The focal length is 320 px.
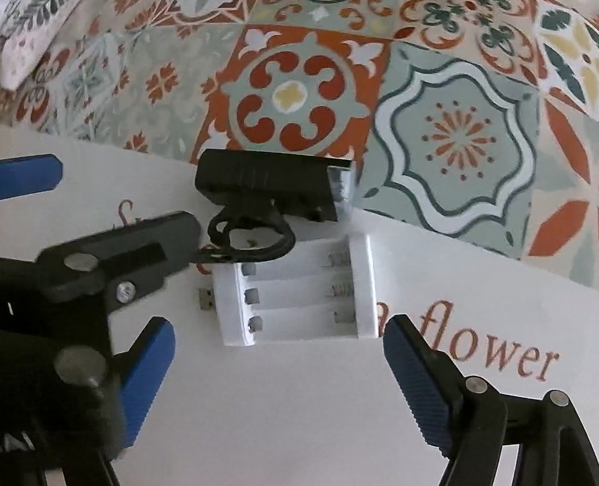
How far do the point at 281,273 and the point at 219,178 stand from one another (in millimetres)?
52

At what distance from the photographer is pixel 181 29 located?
0.183 metres

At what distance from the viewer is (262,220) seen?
13.5 centimetres

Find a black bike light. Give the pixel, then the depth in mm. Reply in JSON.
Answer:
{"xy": [274, 183], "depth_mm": 131}

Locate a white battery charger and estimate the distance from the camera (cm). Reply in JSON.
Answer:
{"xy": [298, 291], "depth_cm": 14.9}

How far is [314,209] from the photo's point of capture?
0.443 ft

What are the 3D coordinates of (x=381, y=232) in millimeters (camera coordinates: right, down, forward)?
(39, -5, 150)

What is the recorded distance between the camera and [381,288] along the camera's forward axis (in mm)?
149

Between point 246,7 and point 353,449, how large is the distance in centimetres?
28.1

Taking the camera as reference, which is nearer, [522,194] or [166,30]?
[522,194]

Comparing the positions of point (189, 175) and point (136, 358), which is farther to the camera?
point (189, 175)

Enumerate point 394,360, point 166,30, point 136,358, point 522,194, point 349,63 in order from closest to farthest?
1. point 136,358
2. point 394,360
3. point 522,194
4. point 349,63
5. point 166,30

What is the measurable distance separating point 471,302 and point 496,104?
0.347 ft

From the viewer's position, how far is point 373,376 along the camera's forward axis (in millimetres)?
148

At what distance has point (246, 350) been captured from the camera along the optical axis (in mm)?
162

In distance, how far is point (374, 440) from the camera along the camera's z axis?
0.478 ft

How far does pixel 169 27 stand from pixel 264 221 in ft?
0.586

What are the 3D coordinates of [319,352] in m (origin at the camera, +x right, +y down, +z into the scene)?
(0.010, 0.054, 0.154)

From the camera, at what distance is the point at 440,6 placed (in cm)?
14.5
